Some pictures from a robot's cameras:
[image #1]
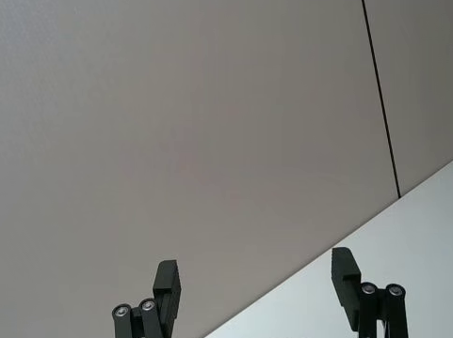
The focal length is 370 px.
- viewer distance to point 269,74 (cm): 36.5
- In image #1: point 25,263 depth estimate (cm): 29.6
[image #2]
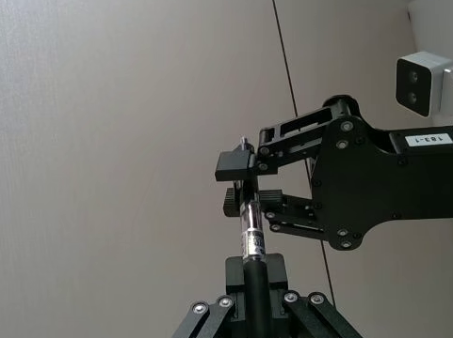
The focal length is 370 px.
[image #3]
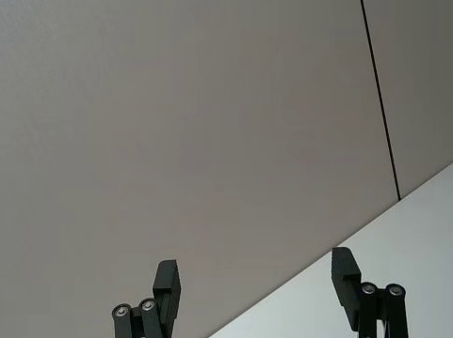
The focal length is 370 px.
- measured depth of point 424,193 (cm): 48.9
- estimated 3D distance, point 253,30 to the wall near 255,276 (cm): 25.4
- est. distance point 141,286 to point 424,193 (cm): 37.8
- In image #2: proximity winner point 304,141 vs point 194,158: point 304,141
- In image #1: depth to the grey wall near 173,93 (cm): 32.5
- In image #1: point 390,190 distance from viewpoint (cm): 48.2
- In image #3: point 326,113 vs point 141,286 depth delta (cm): 6.6
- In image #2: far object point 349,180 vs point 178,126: point 178,126
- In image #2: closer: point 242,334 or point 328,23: point 242,334
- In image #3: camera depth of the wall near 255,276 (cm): 40.2
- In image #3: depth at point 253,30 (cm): 35.0
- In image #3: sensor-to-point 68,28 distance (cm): 27.8
